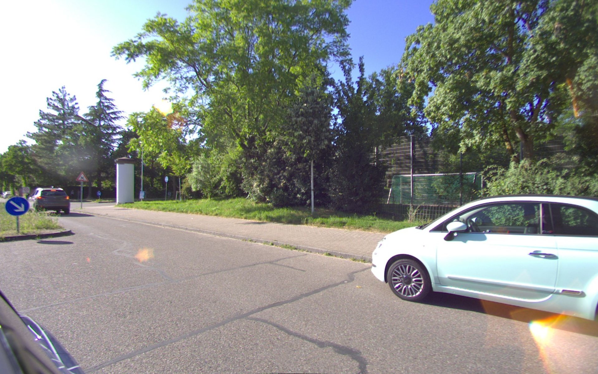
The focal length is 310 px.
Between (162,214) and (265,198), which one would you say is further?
(162,214)

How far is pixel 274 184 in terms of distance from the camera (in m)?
16.3

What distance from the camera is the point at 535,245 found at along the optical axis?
3.43m

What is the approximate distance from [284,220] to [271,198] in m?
3.62

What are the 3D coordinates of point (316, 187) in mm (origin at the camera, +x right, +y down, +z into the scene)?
(1065, 66, 15121)

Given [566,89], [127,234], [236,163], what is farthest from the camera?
[236,163]

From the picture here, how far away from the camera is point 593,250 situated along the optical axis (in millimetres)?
3184

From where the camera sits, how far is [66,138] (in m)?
45.9

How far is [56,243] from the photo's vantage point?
29.0 ft

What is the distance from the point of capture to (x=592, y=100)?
5.90 metres

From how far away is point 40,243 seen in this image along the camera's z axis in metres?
9.03

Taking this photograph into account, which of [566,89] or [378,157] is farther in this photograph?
[378,157]

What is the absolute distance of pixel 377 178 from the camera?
43.1ft

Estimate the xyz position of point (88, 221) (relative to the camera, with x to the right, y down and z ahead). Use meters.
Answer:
(-11.10, 1.86, 16.73)

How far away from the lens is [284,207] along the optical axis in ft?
51.3

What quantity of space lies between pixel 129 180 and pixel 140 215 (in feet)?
33.1

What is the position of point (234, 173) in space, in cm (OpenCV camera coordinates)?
(-383, -78, 1984)

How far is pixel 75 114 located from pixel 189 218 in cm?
4979

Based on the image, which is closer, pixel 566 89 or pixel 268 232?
pixel 566 89

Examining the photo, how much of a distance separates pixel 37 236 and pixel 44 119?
5418 cm

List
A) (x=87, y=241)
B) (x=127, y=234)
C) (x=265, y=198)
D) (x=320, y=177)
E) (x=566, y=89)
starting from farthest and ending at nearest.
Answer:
(x=265, y=198) > (x=320, y=177) > (x=127, y=234) > (x=87, y=241) > (x=566, y=89)

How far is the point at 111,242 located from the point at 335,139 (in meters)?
9.91

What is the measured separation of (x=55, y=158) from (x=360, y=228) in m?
56.1
